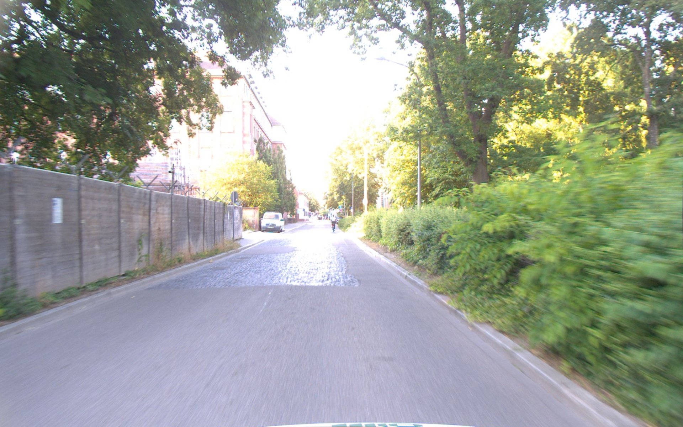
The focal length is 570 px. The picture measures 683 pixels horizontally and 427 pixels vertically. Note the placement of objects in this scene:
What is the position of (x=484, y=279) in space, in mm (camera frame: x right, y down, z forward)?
(2190, 1056, 9154)

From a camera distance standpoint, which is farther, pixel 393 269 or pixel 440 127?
pixel 440 127

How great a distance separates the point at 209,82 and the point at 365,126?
53.3 metres

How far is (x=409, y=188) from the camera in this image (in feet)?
138

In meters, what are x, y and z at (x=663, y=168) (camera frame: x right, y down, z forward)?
(2.72, -0.34, 4.93)

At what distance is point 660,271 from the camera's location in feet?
11.3

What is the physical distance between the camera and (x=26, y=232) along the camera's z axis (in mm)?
9092

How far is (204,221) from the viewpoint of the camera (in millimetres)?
22949

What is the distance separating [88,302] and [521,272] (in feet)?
25.4

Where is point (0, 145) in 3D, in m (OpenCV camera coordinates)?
(-10.00, -1.78, 16.57)

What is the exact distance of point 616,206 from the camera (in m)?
5.06

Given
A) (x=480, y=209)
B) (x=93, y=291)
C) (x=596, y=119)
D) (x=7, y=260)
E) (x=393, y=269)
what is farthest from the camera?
(x=596, y=119)

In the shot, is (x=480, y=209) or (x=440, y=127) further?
(x=440, y=127)

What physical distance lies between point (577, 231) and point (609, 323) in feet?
3.07

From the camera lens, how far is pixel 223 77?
15.5 meters

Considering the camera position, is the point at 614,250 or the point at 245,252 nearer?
the point at 614,250

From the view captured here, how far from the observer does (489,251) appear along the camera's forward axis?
8.80m

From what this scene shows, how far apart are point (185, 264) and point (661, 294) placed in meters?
16.7

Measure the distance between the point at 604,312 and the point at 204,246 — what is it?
65.5ft

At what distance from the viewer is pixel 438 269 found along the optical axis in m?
13.8

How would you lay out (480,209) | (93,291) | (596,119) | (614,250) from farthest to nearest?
(596,119) → (93,291) → (480,209) → (614,250)

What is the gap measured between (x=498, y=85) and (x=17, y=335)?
19.9 metres

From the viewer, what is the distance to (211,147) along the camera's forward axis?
7013cm
